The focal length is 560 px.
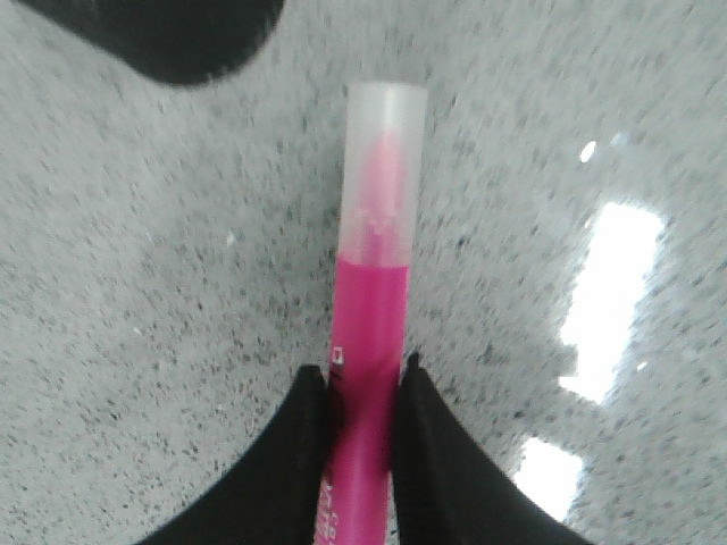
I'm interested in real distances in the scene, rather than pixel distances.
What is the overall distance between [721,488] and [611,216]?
0.329 ft

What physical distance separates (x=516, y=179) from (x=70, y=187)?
0.593 feet

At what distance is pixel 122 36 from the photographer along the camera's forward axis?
0.170 metres

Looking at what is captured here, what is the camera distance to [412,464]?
0.088 meters

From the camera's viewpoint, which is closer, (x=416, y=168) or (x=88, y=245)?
(x=416, y=168)

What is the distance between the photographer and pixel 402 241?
107mm

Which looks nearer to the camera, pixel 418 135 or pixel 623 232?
pixel 418 135

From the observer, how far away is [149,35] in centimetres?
17.8

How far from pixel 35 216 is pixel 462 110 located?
182mm

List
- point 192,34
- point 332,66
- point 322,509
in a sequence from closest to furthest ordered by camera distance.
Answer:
point 322,509 → point 192,34 → point 332,66

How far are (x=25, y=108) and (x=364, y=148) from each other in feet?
0.657

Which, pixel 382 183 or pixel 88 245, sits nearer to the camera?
pixel 382 183

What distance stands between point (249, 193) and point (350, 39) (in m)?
0.071

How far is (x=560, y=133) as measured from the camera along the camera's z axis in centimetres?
20.3

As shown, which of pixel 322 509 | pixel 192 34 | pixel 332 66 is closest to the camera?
pixel 322 509

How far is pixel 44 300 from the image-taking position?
238mm

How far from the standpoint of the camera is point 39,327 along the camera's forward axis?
23.9 cm

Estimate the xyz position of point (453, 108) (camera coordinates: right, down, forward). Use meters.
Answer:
(0.033, -0.053, 0.209)

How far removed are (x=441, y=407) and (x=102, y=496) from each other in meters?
0.198

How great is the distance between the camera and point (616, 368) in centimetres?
19.9

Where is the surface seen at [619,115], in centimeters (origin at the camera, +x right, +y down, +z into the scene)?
(9.0, -4.7, 19.9)

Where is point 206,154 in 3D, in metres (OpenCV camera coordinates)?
(-0.064, -0.038, 0.226)

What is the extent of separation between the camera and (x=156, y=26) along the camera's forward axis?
0.575 ft
